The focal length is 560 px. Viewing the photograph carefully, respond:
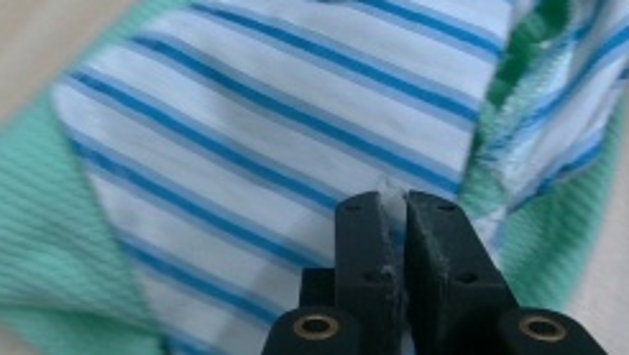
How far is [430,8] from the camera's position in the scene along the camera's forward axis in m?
0.101

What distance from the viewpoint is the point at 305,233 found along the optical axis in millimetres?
102

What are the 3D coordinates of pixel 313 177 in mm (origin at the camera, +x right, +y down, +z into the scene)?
(0, 0, 103)

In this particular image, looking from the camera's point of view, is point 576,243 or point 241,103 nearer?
point 241,103

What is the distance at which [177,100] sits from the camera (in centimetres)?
11.2

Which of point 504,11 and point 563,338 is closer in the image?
point 563,338

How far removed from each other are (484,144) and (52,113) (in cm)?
8.4

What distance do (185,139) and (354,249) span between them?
0.045m

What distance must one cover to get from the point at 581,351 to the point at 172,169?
7.7 cm

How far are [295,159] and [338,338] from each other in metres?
0.045

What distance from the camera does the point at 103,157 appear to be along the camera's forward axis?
0.108m

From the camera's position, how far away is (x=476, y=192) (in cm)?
10.4

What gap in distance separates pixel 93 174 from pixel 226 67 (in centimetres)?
3.2

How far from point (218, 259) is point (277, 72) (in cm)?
3.7

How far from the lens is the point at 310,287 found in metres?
0.082

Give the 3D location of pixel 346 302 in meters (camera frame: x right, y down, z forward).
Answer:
(0.004, 0.017, 0.073)

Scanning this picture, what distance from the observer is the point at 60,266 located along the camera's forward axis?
0.347 feet

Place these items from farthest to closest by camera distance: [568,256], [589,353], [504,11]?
[568,256], [504,11], [589,353]

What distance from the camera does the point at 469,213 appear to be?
0.346 ft

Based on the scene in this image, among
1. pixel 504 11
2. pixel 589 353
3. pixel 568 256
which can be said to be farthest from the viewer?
pixel 568 256

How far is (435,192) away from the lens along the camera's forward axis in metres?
0.100

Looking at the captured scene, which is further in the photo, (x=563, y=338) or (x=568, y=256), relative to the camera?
(x=568, y=256)

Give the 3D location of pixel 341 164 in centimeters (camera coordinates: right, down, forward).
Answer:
(0.5, -0.2, 10.2)
